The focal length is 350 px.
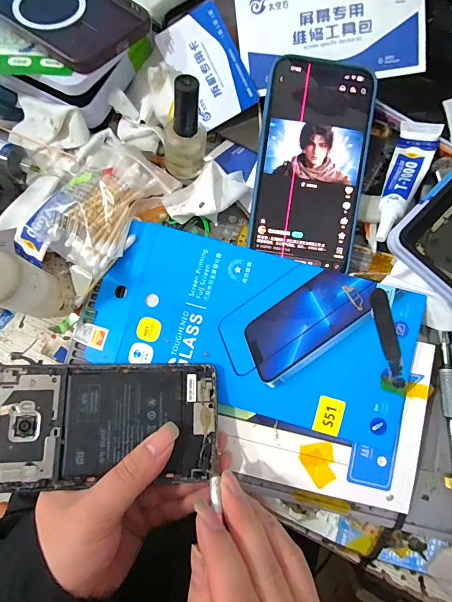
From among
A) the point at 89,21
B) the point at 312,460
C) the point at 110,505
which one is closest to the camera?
the point at 110,505

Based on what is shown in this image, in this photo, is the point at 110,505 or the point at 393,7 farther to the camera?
the point at 393,7

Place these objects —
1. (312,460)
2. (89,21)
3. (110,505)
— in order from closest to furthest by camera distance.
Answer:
(110,505), (312,460), (89,21)

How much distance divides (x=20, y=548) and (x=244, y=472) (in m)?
0.141

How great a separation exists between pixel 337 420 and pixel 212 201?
181 millimetres

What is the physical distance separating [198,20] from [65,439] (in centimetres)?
32.5

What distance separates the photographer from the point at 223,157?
0.289m

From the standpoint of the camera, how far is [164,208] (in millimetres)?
282

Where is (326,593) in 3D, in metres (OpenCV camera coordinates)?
(0.250, 0.729, 0.872)

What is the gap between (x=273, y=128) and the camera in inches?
10.43

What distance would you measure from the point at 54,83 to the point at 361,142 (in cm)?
22.9

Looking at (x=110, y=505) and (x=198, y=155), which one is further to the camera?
(x=198, y=155)

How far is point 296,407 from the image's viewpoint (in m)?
0.249

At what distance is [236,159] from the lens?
0.946ft

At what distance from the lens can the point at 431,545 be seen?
24.7 cm

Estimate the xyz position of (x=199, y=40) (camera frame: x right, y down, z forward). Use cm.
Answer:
(-2.1, -20.6, 27.8)

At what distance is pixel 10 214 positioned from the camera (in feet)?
0.888

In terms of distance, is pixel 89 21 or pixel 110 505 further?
pixel 89 21

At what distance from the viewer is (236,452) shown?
0.249m

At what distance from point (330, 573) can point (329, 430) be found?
0.905m

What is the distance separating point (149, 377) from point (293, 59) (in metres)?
0.253

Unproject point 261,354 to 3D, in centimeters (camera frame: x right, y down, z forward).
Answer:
(2.6, 3.9, 25.4)

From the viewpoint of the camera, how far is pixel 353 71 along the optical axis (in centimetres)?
26.5
